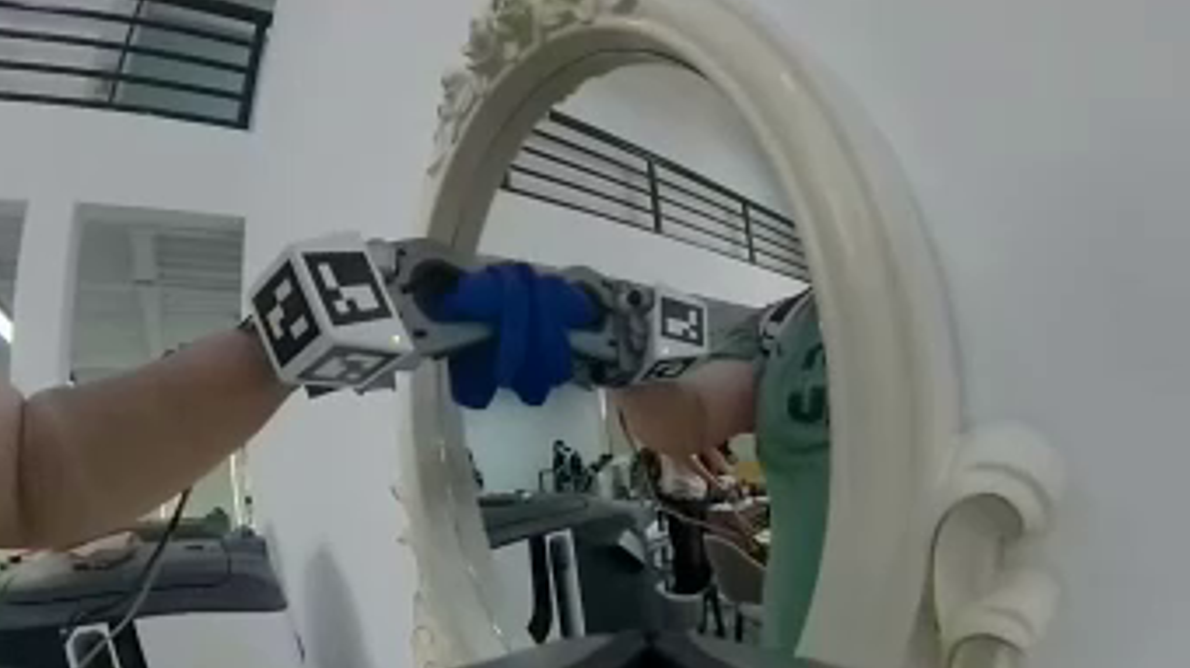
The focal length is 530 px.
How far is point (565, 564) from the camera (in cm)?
109.0
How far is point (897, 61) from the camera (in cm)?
23.2
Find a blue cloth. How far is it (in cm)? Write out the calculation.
Position in the image: (537, 313)
Endpoints: (503, 262), (539, 401)
Size in the image = sqrt((539 - 503)^2 + (401 - 262)^2) = 144 px
Physical size ≈ 12.1 cm
Distance = focal length * physical size / size in the image = 530 * 12.1 / 144 = 44.5 cm
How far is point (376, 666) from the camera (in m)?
0.774
